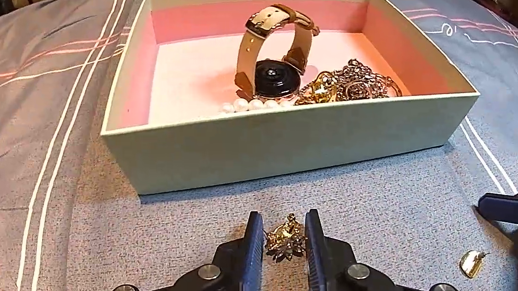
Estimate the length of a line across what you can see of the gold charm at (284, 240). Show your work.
Real size ≈ 1.7 cm
Opposite edges: (281, 224), (289, 260)
Apparent size = sqrt((289 - 281)^2 + (260 - 224)^2) = 37 px
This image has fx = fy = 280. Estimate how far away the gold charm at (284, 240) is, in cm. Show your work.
Depth = focal length * real size / apparent size = 280 * 1.7 / 37 = 12.9 cm
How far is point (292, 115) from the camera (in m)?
0.115
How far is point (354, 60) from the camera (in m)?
0.212
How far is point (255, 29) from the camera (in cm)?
14.9
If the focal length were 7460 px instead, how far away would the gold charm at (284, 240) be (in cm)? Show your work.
Depth = focal length * real size / apparent size = 7460 * 1.7 / 37 = 342.8 cm
